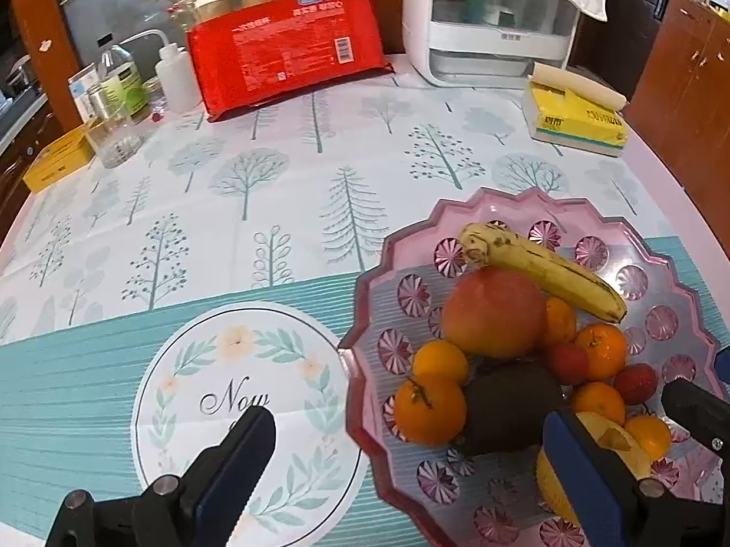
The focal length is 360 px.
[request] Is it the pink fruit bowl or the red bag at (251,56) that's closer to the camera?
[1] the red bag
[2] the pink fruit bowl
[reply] [2] the pink fruit bowl
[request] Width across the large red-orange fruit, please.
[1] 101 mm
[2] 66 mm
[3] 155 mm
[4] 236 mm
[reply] [2] 66 mm
